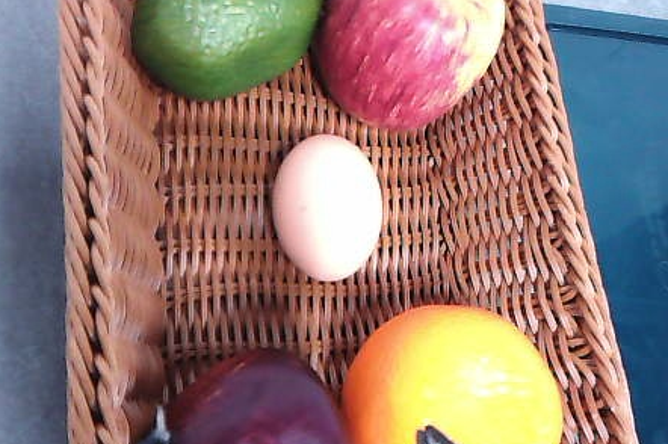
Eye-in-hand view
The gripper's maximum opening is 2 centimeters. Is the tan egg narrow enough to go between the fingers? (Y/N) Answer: N.
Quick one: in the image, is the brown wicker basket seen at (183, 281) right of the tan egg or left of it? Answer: left
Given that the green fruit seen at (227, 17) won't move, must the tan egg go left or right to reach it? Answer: left
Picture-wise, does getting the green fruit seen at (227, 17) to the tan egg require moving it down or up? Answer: down
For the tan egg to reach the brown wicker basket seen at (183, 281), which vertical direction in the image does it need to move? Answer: down
